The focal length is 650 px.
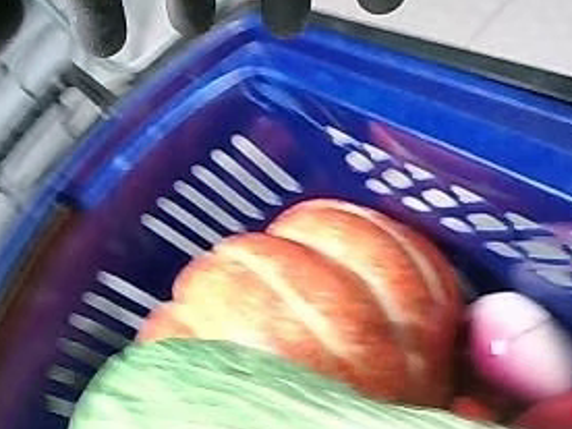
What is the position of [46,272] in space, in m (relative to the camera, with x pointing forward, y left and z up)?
(0.348, 0.130, -0.031)

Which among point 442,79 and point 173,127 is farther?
point 173,127

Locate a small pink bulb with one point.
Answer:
(521, 340)

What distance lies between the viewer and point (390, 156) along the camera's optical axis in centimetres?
31.3

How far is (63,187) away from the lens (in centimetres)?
34.7

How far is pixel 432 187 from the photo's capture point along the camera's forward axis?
304 mm

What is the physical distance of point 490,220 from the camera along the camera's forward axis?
289mm

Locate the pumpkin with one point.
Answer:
(322, 293)

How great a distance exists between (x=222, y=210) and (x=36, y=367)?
0.443ft

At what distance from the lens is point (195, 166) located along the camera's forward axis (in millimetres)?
369

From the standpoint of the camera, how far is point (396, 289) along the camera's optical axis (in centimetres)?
29.6

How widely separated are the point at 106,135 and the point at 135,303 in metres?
0.100

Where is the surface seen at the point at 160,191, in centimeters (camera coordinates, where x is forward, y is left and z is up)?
(36.6, 7.1, 1.3)

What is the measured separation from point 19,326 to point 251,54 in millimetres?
192

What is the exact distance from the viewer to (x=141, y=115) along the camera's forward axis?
0.349 m

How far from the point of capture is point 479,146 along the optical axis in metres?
0.266
